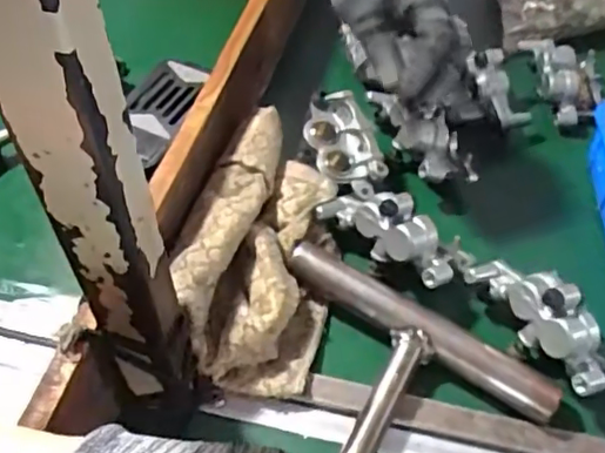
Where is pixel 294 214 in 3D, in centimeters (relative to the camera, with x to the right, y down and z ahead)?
(-0.6, -1.1, 51.9)

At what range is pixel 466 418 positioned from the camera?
0.464 m

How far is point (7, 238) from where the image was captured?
1.800ft

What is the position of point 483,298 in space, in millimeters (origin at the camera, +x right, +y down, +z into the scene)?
(137, 54, 507)

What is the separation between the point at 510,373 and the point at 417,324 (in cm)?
7.0

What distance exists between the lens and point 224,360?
0.459 meters

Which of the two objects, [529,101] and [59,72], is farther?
[529,101]

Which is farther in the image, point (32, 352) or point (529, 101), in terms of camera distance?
point (529, 101)

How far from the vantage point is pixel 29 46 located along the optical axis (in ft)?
0.729

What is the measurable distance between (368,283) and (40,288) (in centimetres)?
24.5

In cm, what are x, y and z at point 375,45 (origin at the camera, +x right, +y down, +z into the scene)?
(5.5, -13.7, 48.8)

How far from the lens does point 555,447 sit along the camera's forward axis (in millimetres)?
451

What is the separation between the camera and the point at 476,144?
2.061 ft

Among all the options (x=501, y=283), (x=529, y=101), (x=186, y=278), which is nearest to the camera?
(x=186, y=278)

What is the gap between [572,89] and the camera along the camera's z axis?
0.616 meters

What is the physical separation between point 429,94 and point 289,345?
0.684 ft

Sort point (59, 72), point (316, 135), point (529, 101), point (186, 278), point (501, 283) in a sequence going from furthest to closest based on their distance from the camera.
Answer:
point (529, 101) → point (316, 135) → point (501, 283) → point (186, 278) → point (59, 72)

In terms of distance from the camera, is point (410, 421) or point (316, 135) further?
point (316, 135)

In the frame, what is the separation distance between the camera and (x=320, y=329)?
496mm

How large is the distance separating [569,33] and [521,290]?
361 millimetres

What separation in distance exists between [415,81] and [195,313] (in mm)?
232

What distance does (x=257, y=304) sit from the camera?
1.549 ft

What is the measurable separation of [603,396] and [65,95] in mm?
401
